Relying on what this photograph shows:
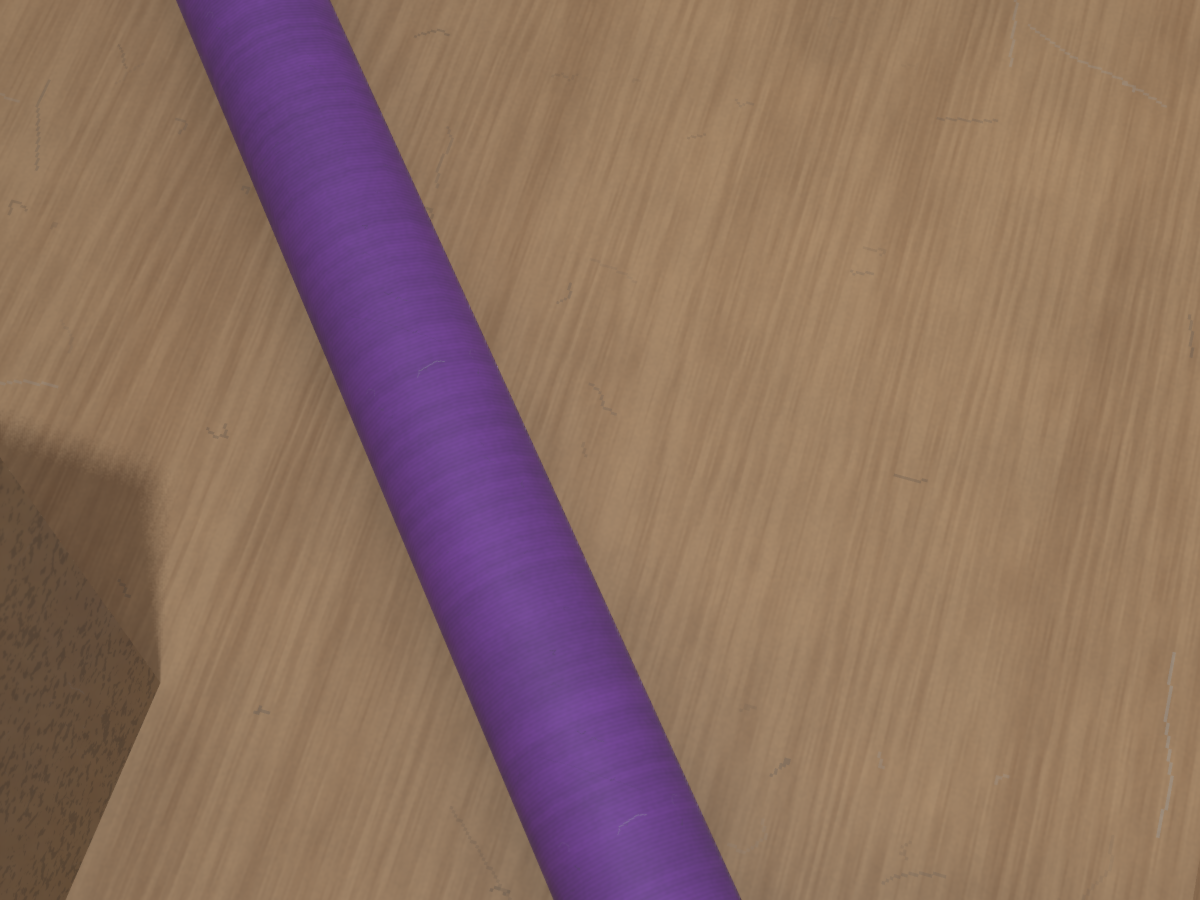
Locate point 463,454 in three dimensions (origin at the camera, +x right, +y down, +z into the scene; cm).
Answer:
(-2.1, 0.1, 29.4)

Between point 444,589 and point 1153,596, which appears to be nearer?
point 444,589

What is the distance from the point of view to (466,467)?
293 mm

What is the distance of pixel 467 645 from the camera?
287mm

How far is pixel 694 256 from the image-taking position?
1.104 feet

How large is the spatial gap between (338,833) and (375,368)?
0.072m

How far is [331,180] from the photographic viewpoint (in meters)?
0.313

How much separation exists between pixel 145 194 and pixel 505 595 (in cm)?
10.9

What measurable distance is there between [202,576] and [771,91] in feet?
0.438

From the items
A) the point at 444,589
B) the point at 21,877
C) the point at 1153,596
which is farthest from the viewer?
the point at 1153,596

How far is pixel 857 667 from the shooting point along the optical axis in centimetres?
30.7

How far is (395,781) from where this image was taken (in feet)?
0.982

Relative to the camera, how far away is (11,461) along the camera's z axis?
1.051 feet

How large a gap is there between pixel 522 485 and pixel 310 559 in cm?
4.2

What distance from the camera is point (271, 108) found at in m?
0.319

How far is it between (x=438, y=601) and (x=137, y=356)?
7.6cm

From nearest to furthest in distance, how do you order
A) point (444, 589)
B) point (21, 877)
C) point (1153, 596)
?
point (21, 877) → point (444, 589) → point (1153, 596)

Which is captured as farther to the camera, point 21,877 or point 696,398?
point 696,398

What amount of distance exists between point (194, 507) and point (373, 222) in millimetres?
56

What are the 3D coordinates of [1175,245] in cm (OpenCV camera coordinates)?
(10.1, -3.6, 33.8)

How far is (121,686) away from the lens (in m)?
0.287

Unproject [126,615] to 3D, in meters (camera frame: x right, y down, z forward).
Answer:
(-0.076, 0.027, 0.310)

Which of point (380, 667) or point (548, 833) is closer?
point (548, 833)
